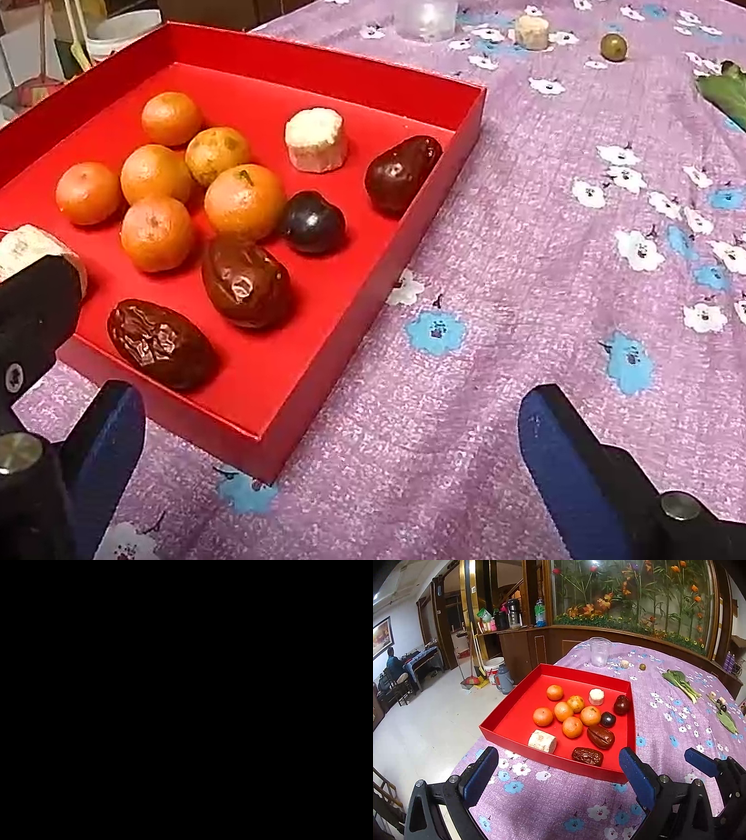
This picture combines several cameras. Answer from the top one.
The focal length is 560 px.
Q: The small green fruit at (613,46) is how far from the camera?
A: roughly 40.0 centimeters
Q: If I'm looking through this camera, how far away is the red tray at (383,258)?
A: roughly 20.7 centimeters
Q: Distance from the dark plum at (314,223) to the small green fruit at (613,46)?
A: roughly 32.8 centimeters
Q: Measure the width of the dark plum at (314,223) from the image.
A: roughly 3.0 centimeters
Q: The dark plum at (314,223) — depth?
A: roughly 23.9 centimeters
